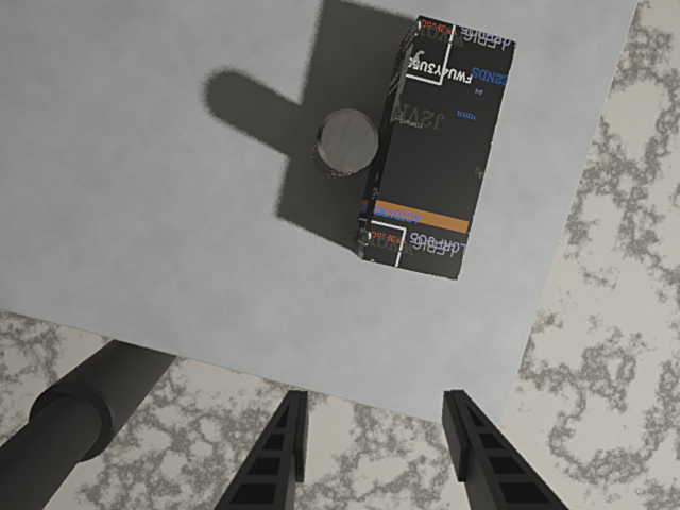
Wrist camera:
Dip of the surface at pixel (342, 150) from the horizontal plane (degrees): 0
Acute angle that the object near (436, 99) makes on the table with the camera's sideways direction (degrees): 77
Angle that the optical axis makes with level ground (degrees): 83
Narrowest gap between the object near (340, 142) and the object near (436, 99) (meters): 0.013
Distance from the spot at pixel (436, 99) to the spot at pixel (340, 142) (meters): 0.105
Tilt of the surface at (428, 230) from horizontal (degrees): 0
